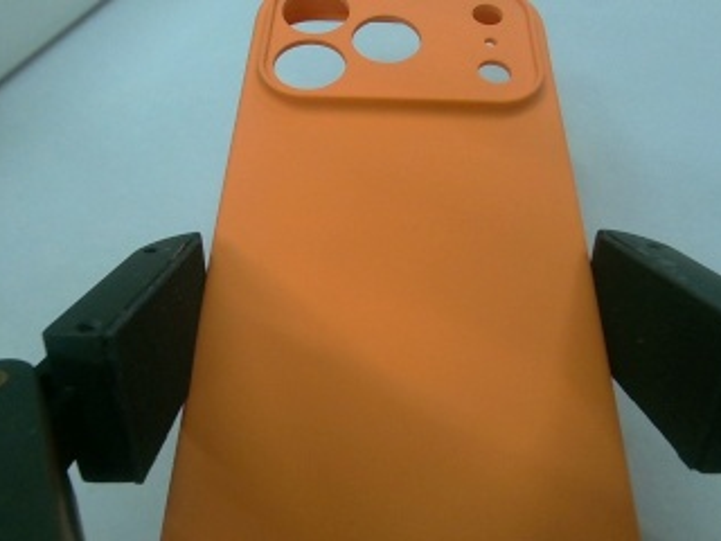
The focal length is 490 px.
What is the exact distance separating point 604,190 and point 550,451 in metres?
0.098

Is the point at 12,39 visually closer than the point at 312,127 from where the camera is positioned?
No

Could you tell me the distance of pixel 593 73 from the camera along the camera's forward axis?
0.165m

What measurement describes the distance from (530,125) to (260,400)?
0.231 ft

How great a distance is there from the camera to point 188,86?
214 millimetres

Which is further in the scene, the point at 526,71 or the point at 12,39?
the point at 12,39

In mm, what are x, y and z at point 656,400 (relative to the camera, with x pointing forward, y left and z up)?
(71, -44, -19)

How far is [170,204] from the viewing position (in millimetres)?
179

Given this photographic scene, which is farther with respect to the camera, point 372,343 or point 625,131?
point 625,131

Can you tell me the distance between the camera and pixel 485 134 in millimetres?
93

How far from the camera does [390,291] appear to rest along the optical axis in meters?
0.079

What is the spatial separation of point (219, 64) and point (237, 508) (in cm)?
20.0

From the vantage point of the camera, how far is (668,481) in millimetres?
103

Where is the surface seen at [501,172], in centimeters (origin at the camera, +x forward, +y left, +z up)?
(8.9, -2.6, 1.8)

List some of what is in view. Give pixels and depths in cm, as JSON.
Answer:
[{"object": "case", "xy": [404, 280], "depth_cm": 8.0}]

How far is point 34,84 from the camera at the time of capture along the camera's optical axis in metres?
0.244

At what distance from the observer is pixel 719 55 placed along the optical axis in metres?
0.157

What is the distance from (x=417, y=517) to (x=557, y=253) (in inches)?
1.87
